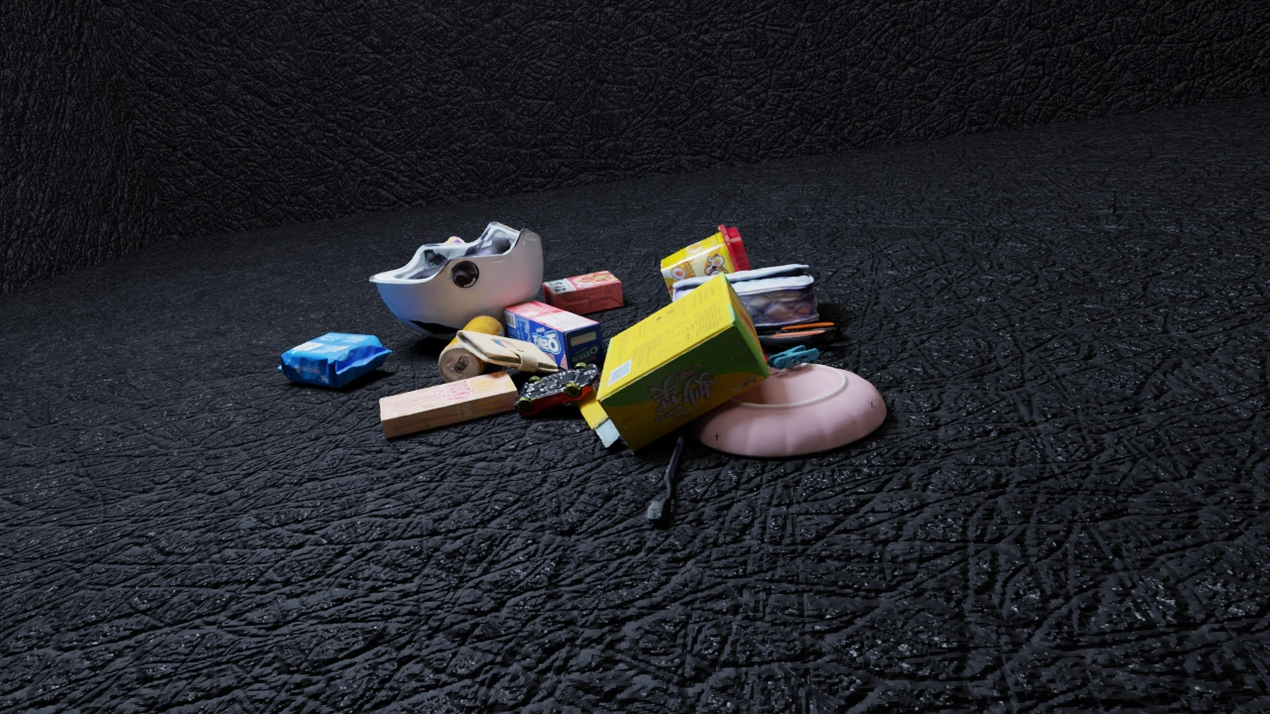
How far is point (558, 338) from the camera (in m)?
1.220
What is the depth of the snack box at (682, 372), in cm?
95.6
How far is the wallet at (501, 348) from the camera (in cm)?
115.3
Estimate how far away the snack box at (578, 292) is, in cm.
148.2
